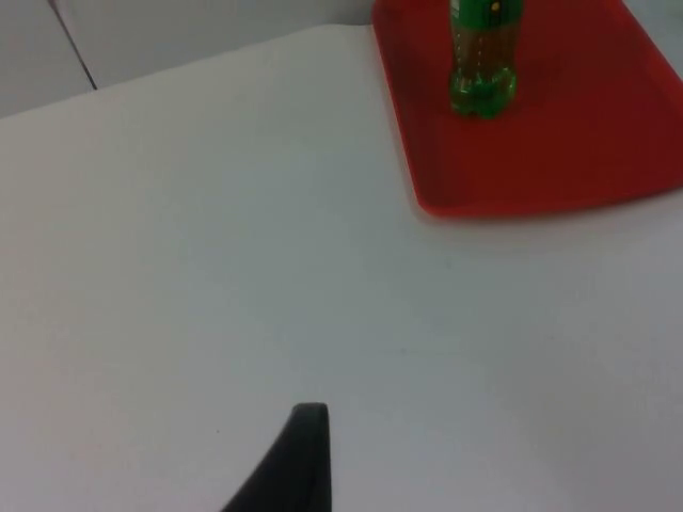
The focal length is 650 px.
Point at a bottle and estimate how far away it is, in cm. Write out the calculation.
Location: (485, 26)
Endpoints: (454, 58), (514, 59)
Span in the image = √((514 - 454)² + (59 - 58)²) = 60 px
Actual span ≈ 5.2 cm
Distance from the camera = focal length · actual span / span in the image = 650 · 5.2 / 60 = 56.3 cm
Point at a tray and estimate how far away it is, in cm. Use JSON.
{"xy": [589, 136], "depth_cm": 58.1}
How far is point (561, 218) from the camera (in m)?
0.530
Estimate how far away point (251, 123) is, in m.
0.659
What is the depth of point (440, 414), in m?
0.436
